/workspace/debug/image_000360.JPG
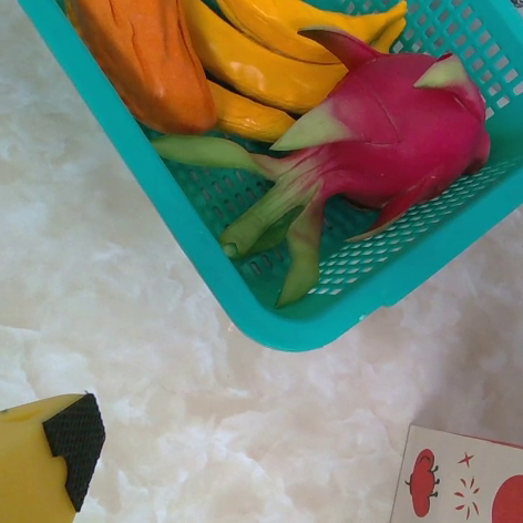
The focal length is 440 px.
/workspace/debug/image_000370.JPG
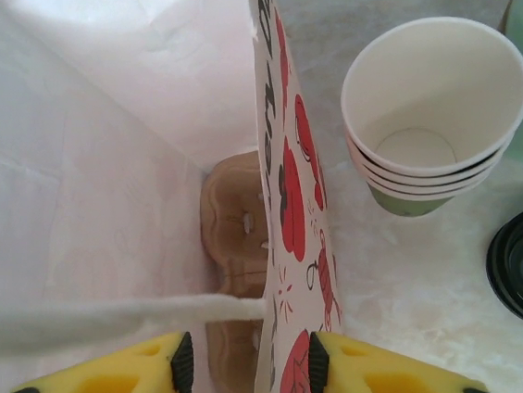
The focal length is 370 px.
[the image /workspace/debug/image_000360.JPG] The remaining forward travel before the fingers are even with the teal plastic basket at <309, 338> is 8 cm.
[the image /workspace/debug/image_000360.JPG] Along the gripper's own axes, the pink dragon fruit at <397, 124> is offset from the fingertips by 4 cm to the right, 3 cm up and 18 cm forward.
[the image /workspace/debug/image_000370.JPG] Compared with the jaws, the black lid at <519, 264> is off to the right.
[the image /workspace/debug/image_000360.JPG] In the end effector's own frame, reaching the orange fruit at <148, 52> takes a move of 9 cm to the left, 7 cm up and 18 cm forward.
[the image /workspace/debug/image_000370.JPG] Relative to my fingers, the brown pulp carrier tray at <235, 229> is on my left.
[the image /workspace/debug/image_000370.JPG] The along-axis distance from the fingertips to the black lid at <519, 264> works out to 16 cm.
